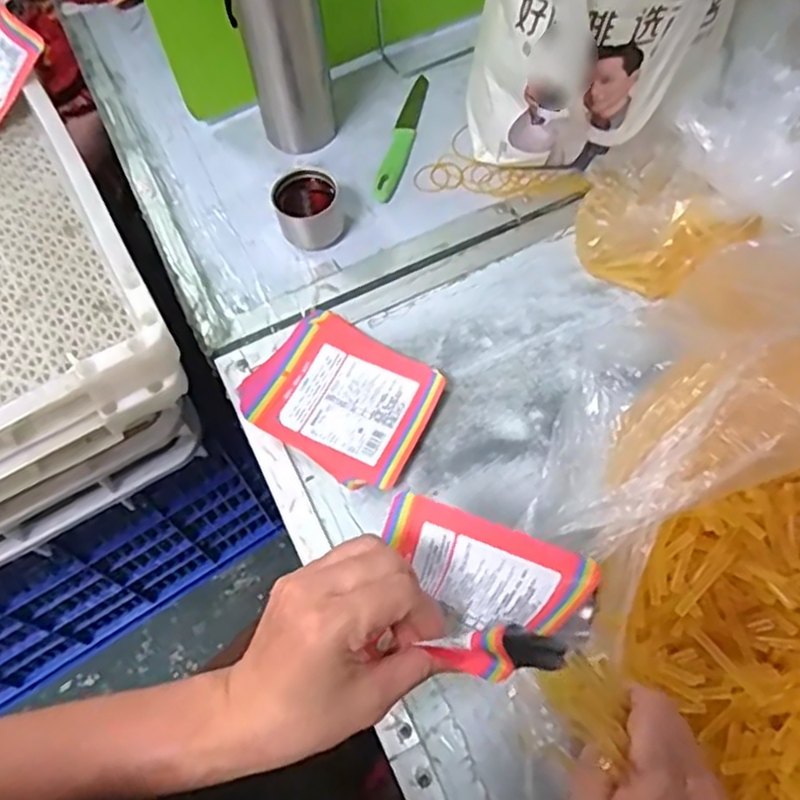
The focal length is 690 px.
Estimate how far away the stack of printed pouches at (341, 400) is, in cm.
58.9
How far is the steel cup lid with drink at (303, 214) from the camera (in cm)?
67.0
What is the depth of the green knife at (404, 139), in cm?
73.4
